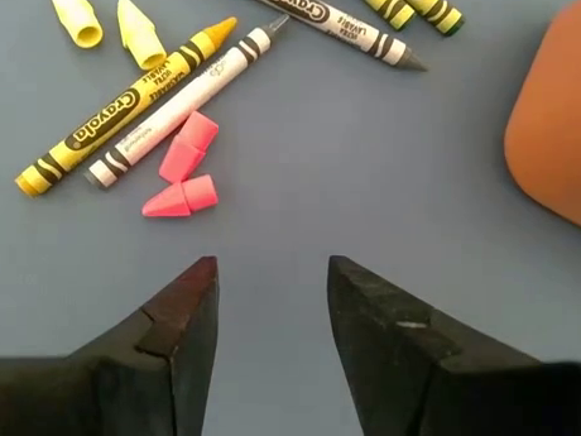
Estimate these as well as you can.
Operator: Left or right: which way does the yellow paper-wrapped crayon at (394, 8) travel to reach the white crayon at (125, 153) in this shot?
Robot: Left.
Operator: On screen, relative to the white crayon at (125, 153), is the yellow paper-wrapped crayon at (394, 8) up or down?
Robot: Up.
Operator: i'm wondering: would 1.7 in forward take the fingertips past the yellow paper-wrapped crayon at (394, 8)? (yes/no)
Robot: No.
